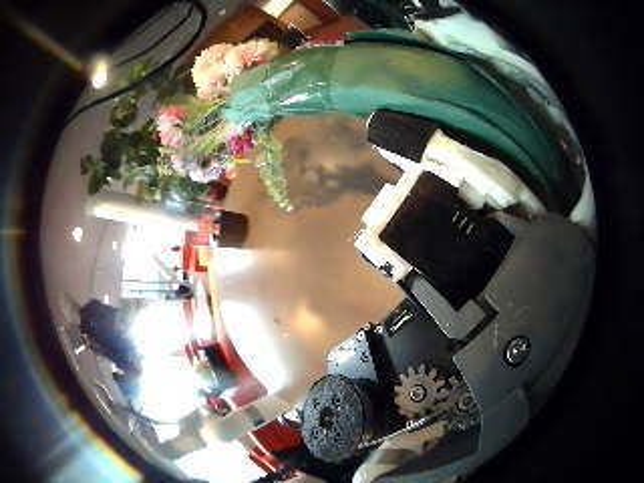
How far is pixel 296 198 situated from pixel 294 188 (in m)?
0.028

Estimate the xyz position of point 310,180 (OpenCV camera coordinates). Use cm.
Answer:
(-1.4, -12.0, 30.3)

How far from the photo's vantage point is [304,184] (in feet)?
1.026

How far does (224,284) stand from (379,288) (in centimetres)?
57.8

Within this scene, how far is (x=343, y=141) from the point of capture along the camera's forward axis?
0.263m

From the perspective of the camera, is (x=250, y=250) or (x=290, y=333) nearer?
(x=290, y=333)

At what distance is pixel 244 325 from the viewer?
1.365 ft

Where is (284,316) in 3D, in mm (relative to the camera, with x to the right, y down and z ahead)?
(-73, 177, 311)

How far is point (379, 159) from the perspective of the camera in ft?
0.710

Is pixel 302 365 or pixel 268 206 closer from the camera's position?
pixel 302 365

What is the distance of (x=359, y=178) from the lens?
237 millimetres

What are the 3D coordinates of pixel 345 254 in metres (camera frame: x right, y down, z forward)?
(0.044, 0.027, 0.241)

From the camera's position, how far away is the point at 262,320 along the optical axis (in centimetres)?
35.8

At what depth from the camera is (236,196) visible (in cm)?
54.2

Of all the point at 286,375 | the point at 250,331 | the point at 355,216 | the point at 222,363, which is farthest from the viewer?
the point at 222,363

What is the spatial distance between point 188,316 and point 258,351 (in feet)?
12.557

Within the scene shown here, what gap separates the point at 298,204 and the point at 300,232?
0.203 feet

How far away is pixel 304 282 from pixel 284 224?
137mm

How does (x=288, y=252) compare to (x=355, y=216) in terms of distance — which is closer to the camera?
(x=355, y=216)

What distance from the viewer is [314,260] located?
0.908 feet

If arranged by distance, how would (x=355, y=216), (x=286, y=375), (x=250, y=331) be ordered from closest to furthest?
(x=355, y=216) → (x=286, y=375) → (x=250, y=331)

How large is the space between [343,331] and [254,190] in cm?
44.9

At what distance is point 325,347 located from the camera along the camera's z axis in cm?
24.2
